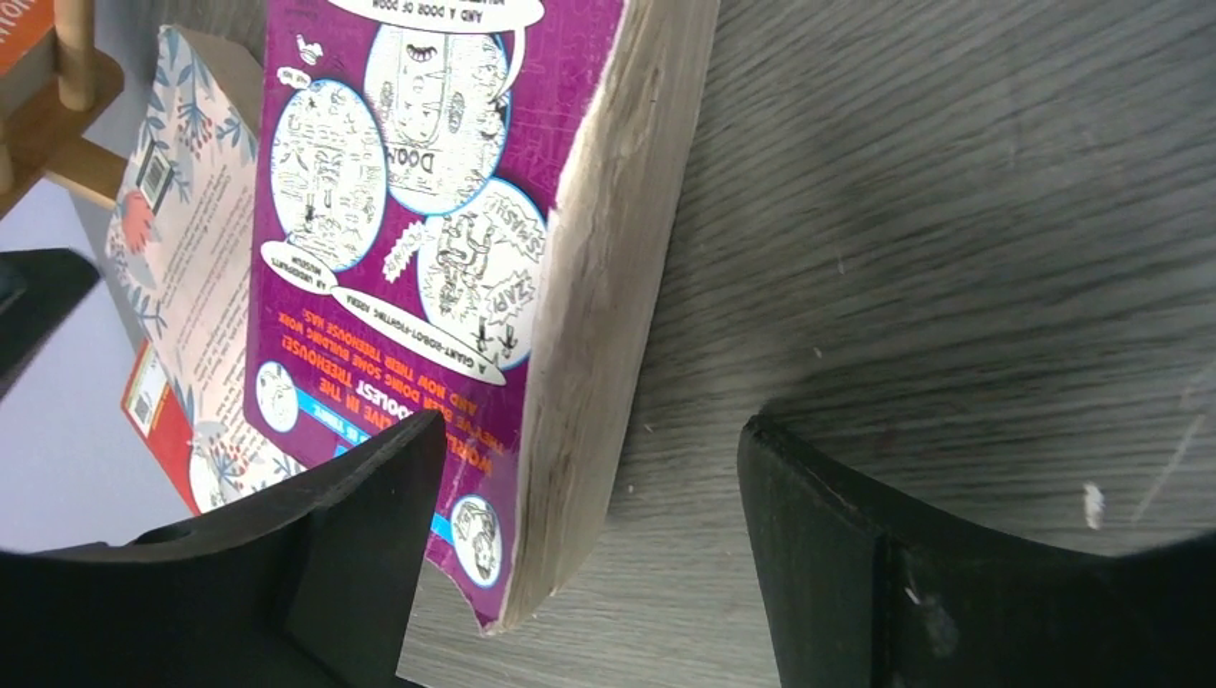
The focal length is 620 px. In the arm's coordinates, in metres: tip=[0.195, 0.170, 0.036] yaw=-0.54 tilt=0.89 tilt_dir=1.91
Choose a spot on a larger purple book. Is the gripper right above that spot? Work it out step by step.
Larger purple book: pixel (479, 125)
Where the gripper would land: (588, 426)
Error right in the picture ≈ -0.023 m
Error up in the picture ≈ 0.068 m
Picture right, in the arm's axes = (cos(yaw), sin(yaw)) = (cos(-0.54), sin(-0.54)) = (0.858, -0.514)
Picture up, in the arm's axes = (-sin(yaw), cos(yaw)) = (0.514, 0.858)
Move = error right · picture right + error up · picture up = -0.023 · (0.858, -0.514) + 0.068 · (0.514, 0.858) = (0.015, 0.070) m
Goal = tip + move = (0.195, 0.170) + (0.015, 0.070) = (0.210, 0.240) m
Length of the move = √(0.015² + 0.070²) = 0.072 m
Lined up (within 0.02 m)? 0.072 ≥ 0.02, so no
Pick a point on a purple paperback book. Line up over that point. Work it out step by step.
Purple paperback book: pixel (428, 93)
Where the gripper would land: (588, 426)
Error right in the picture ≈ -0.041 m
Error up in the picture ≈ 0.074 m
Picture right, in the arm's axes = (cos(yaw), sin(yaw)) = (cos(-0.54), sin(-0.54)) = (0.858, -0.514)
Picture up, in the arm's axes = (-sin(yaw), cos(yaw)) = (0.514, 0.858)
Move = error right · picture right + error up · picture up = -0.041 · (0.858, -0.514) + 0.074 · (0.514, 0.858) = (0.003, 0.085) m
Goal = tip + move = (0.195, 0.170) + (0.003, 0.085) = (0.198, 0.255) m
Length of the move = √(0.003² + 0.085²) = 0.085 m
Lined up before the move (within 0.02 m)? 0.085 ≥ 0.02, so no
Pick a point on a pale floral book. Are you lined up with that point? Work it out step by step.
Pale floral book: pixel (179, 235)
Where the gripper would land: (588, 426)
Error right in the picture ≈ -0.218 m
Error up in the picture ≈ 0.023 m
Picture right, in the arm's axes = (cos(yaw), sin(yaw)) = (cos(-0.54), sin(-0.54)) = (0.858, -0.514)
Picture up, in the arm's axes = (-sin(yaw), cos(yaw)) = (0.514, 0.858)
Move = error right · picture right + error up · picture up = -0.218 · (0.858, -0.514) + 0.023 · (0.514, 0.858) = (-0.175, 0.132) m
Goal = tip + move = (0.195, 0.170) + (-0.175, 0.132) = (0.020, 0.302) m
Length of the move = √((-0.175)² + 0.132²) = 0.219 m
Lined up (within 0.02 m)? 0.219 ≥ 0.02, so no
